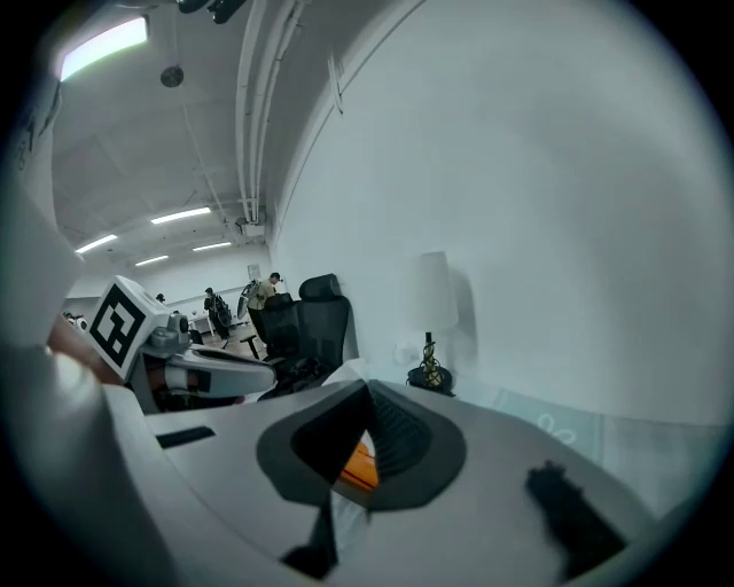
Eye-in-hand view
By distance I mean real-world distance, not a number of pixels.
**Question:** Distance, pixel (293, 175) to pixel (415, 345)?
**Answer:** 201.1 cm

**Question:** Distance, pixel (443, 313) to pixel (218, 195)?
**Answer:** 447.7 cm

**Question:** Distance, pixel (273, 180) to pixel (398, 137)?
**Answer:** 303.0 cm

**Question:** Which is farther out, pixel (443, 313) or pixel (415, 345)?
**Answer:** pixel (415, 345)

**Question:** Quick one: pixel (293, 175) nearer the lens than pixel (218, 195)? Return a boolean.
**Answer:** true

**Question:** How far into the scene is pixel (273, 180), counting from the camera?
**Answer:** 249.9 cm

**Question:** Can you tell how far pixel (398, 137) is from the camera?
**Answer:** 48.7 cm

